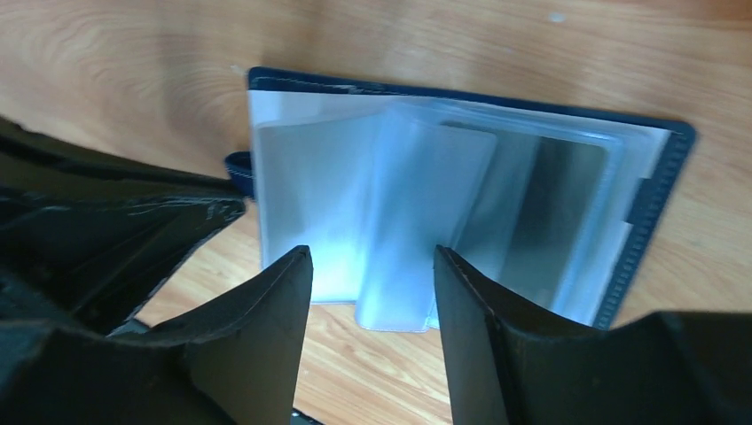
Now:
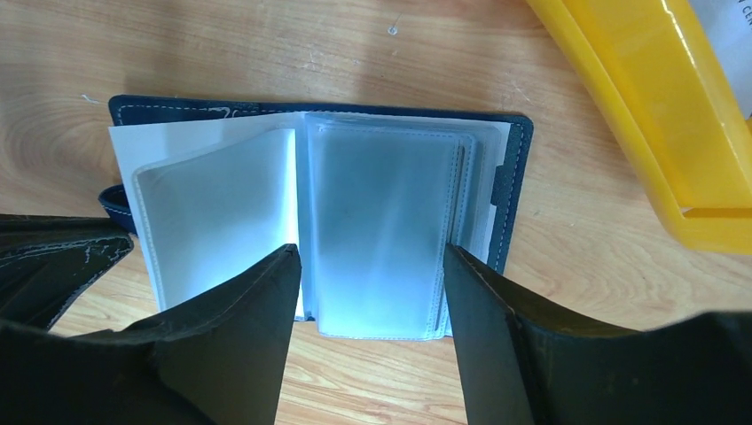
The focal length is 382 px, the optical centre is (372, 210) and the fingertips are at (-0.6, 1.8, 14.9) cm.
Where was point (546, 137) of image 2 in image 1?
[730, 155]
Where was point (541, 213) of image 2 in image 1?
[702, 244]
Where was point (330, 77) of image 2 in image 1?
[472, 64]
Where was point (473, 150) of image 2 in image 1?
[615, 156]
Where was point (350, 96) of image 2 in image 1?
[487, 85]
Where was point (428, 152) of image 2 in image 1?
[557, 153]
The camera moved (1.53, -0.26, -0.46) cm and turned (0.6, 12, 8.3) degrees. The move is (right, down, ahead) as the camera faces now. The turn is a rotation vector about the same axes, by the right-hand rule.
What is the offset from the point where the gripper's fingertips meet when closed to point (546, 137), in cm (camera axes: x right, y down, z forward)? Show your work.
Same point in image 1: (730, 155)
Lens distortion: small
Without the rotation = (730, 155) rotated by (-0.6, -12, -8.3) degrees = (593, 128)
Shift in x = 593 - 546 = 47 px
Pixels from centre = 593 - 372 = 221 px
Depth = (focal length × move right - pixels from centre × move ahead) / shift = (382 × 1.53 - 221 × (-0.46)) / 47 = (584.46 - (-101.66)) / 47 = 686.12 / 47 = 14.6 cm
Right of the camera = (x - centre x) × depth / focal length = (546 - 372) × 14.6 / 382 = 6.7 cm
Down from the camera = (y - centre y) × depth / focal length = (137 - 210) × 14.6 / 382 = -2.8 cm
From the fingertips = (right, down, depth) - fingertips = (6.7, -2.8, 14.6) - (-0.6, 1.8, 14.9) = (7.3, -4.6, -0.3) cm
Between the fingers? no
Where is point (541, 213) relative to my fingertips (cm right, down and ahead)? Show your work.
Same point in image 1: (702, 244)
Lens distortion: small
Without the rotation = (702, 244) rotated by (-0.6, -12, -8.3) degrees = (584, 207)
Shift in x = 584 - 541 = 43 px
Pixels from centre = 584 - 372 = 212 px
Depth = (focal length × move right - pixels from centre × move ahead) / shift = (382 × 1.53 - 212 × (-0.46)) / 43 = (584.46 - (-97.52)) / 43 = 681.98 / 43 = 15.9 cm
Right of the camera = (x - centre x) × depth / focal length = (541 - 372) × 15.9 / 382 = 7.0 cm
Down from the camera = (y - centre y) × depth / focal length = (213 - 210) × 15.9 / 382 = 0.1 cm
From the fingertips = (right, down, depth) - fingertips = (7.0, 0.1, 15.9) - (-0.6, 1.8, 14.9) = (7.6, -1.7, 1.0) cm
Between the fingers? no
